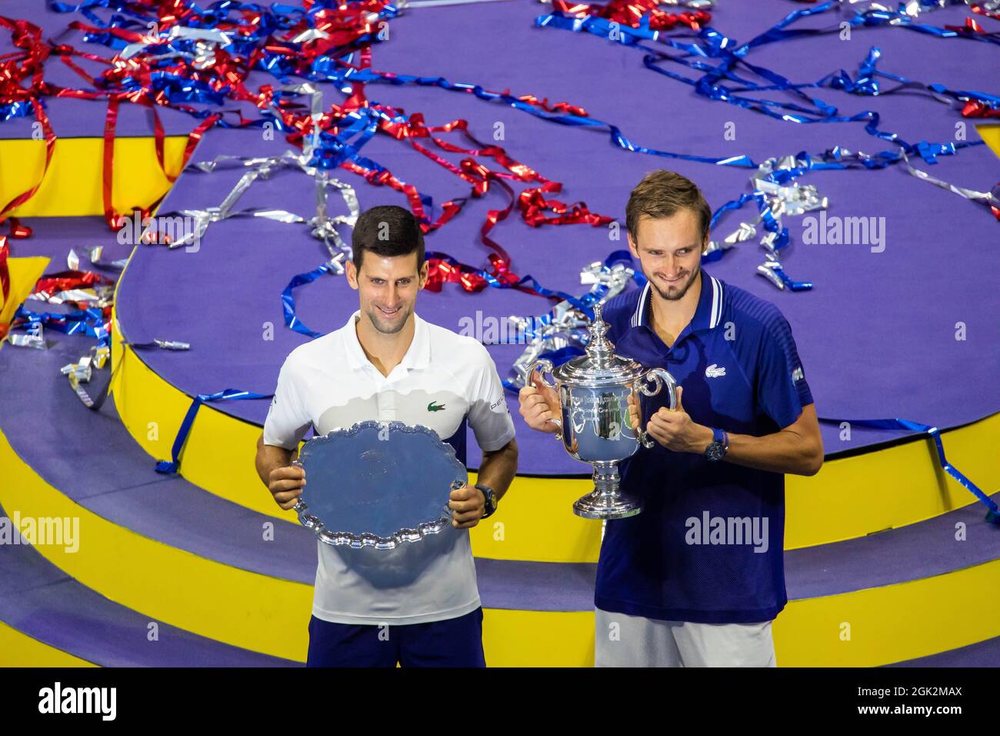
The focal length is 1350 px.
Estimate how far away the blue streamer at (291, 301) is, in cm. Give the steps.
Endpoints: (322, 264), (311, 338)
Real size ≈ 23.7 cm
Size in pixels = √((322 - 311)² + (338 - 264)²) = 75 px
Depth = focal length × real size / size in pixels = 1350 × 23.7 / 75 = 426.6 cm
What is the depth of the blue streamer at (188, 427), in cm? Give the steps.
Endpoints: (155, 470), (253, 391)
Real size ≈ 35.2 cm
Size in pixels = √((253 - 155)² + (470 - 391)²) = 126 px
Depth = focal length × real size / size in pixels = 1350 × 35.2 / 126 = 377.1 cm
